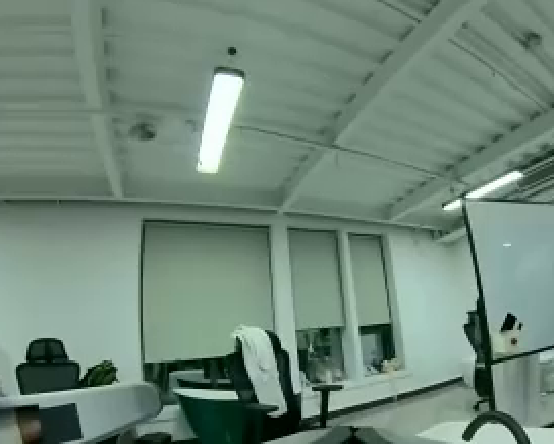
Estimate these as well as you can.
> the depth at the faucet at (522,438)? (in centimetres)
roughly 32.3 centimetres
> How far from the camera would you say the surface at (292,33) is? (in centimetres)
roughly 189.0 centimetres
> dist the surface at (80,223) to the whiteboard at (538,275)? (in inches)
roughly 169.4 inches
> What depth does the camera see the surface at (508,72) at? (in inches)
roughly 75.3 inches
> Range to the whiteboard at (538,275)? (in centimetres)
roughly 126.2 centimetres
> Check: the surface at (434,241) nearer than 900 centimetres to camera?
yes
